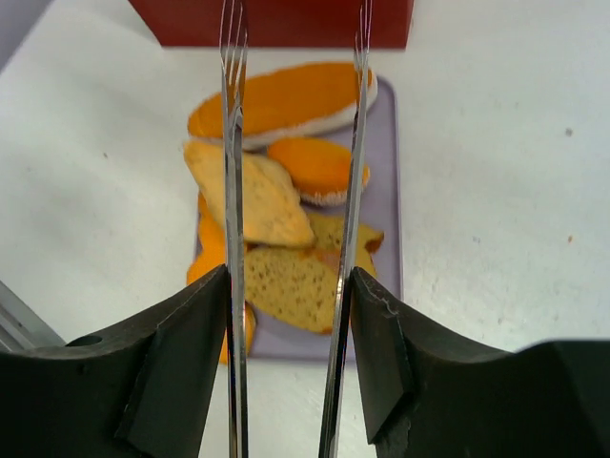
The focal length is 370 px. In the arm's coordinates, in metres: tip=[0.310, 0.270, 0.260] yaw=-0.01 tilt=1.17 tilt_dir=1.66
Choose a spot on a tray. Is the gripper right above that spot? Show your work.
Tray: at (282, 341)
Spot straight below the gripper: (351, 312)
Offset right in the image ~ -0.071 m
Offset up in the image ~ -0.028 m
Image right, in the arm's axes = (cos(yaw), sin(yaw)) = (cos(-0.01), sin(-0.01)) = (1.000, -0.010)
Image up, in the arm's axes = (-sin(yaw), cos(yaw)) = (0.010, 1.000)
Move = offset right * image right + offset up * image up = -0.071 * (1.000, -0.010) + (-0.028) * (0.010, 1.000) = (-0.071, -0.027) m
Target = tip + move = (0.310, 0.270) + (-0.071, -0.027) = (0.239, 0.243) m
Length of the move = sqrt((-0.071)**2 + (-0.027)**2) = 0.076 m
Lined up (within 0.02 m)? 0.076 >= 0.02, so no
